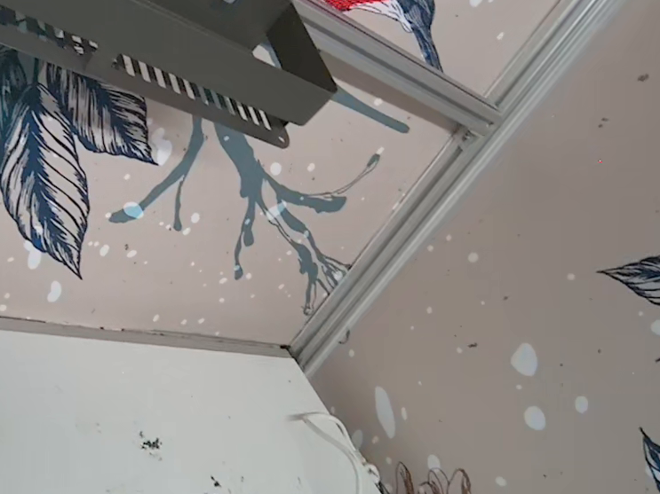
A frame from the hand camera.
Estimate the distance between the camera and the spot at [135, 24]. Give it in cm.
Approximately 35.6 centimetres.
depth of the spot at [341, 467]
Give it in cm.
Approximately 82.4 centimetres.
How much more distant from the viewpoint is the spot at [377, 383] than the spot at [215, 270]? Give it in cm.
Approximately 13.5 centimetres.
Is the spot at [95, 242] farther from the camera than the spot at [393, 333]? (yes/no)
No.
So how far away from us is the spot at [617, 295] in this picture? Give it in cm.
Approximately 76.6 centimetres.
